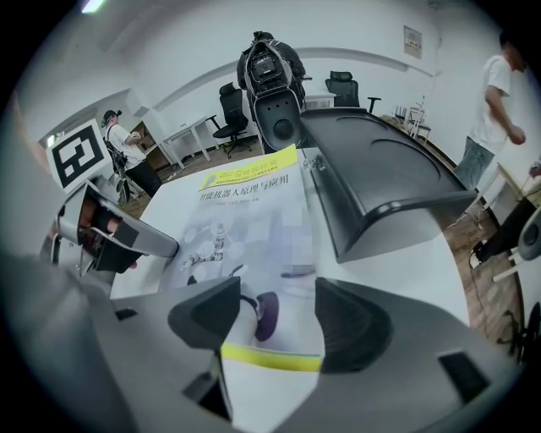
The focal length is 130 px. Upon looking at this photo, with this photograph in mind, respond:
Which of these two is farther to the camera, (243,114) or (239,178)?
(243,114)

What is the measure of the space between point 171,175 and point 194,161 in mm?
612

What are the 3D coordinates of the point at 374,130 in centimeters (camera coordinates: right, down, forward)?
(13.3, -11.8, 12.7)

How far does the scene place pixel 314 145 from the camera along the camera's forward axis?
138 millimetres

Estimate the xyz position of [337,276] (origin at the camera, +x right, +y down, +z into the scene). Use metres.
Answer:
(0.058, 0.056, 0.109)

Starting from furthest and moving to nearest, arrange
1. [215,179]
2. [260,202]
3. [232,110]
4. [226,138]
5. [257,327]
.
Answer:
[226,138] > [232,110] > [215,179] > [260,202] > [257,327]

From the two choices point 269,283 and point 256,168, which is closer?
point 269,283

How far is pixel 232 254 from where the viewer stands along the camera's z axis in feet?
0.440

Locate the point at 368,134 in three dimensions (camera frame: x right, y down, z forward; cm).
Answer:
(11.6, -10.6, 12.3)

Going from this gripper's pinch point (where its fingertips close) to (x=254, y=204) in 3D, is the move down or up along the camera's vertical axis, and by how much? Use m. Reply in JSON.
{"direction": "up", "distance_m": 0.071}

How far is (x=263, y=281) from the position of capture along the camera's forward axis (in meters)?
0.111

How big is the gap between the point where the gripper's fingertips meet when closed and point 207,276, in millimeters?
69

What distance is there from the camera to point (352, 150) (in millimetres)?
103

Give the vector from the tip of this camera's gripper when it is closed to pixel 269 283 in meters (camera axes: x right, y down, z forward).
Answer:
(0.000, 0.007, 0.003)

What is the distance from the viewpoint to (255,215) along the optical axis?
0.158 metres

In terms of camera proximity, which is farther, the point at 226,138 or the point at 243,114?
the point at 226,138

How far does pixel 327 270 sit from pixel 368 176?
0.297ft

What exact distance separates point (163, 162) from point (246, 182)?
3830 mm

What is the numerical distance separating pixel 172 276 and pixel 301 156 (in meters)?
0.289

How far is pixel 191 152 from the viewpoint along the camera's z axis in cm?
245.7

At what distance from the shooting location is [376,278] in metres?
0.097

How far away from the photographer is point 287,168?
171 millimetres

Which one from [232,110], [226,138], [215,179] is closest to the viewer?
[215,179]

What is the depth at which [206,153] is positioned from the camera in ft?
6.929

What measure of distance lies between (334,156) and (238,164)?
221 mm

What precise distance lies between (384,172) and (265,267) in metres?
0.130

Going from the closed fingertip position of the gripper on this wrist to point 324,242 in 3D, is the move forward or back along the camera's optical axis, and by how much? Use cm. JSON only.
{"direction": "forward", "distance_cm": 2.5}
